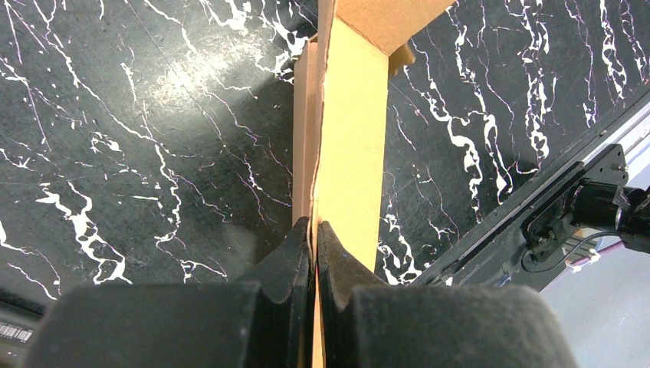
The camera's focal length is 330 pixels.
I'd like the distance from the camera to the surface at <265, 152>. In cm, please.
28.7 cm
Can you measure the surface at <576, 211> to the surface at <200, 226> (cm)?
47.0 cm
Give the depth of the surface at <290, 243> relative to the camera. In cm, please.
11.1 cm
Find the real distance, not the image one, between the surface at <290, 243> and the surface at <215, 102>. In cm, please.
19.2 cm
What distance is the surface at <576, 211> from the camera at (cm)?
43.6 cm
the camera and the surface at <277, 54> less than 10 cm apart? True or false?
false
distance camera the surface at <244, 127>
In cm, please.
27.7 cm
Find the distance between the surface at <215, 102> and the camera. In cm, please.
26.5 cm
